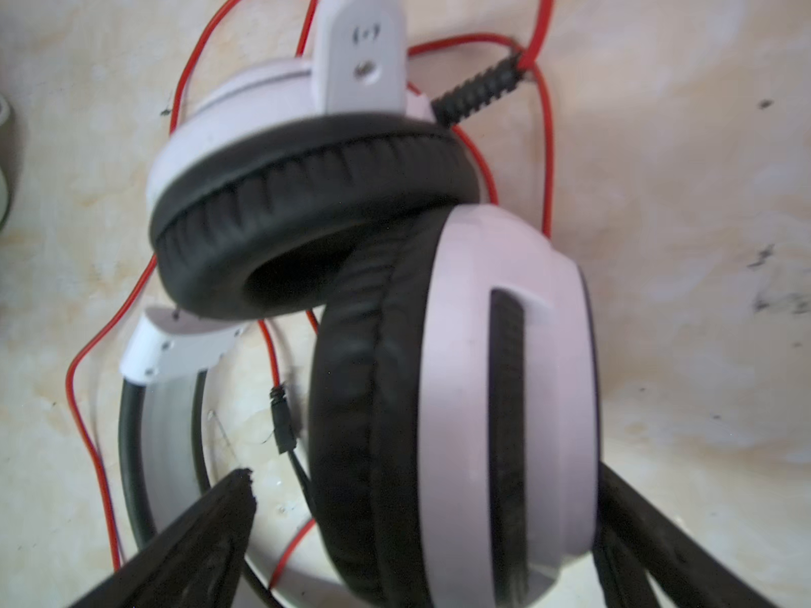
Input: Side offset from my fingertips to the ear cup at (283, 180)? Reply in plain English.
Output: The horizontal offset in the image from the tool tip to the ear cup at (283, 180) is 2.6 cm left.
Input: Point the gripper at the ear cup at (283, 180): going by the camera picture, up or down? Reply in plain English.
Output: As shown by the wrist cam, the gripper reaches the ear cup at (283, 180) in aim by moving up.
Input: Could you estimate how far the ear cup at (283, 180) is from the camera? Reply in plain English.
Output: From the lens, the ear cup at (283, 180) is about 7.1 cm away.
